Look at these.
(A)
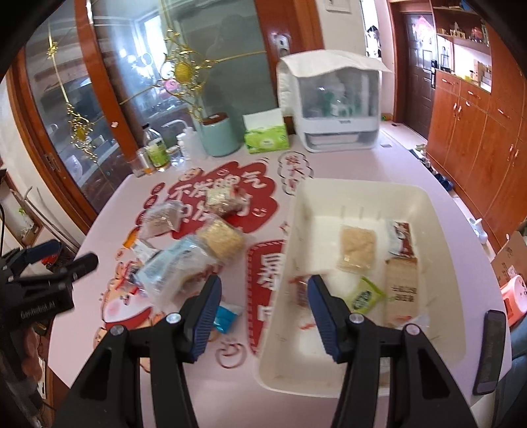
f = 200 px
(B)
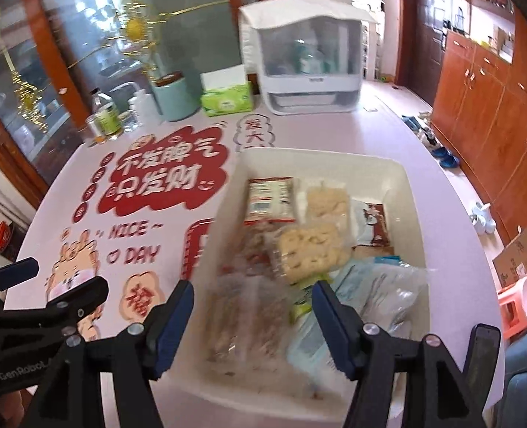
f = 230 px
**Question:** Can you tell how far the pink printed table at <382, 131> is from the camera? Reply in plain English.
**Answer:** It's 18.4 inches away.

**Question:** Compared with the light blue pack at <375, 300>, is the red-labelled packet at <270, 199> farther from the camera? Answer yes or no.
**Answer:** Yes

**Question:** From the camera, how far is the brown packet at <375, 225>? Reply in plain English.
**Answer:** Roughly 11.9 inches.

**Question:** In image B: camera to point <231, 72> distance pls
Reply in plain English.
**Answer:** Its depth is about 21.1 inches.

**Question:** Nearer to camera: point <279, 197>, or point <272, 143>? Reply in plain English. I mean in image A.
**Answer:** Point <279, 197>.

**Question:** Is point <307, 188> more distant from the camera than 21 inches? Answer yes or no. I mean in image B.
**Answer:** No

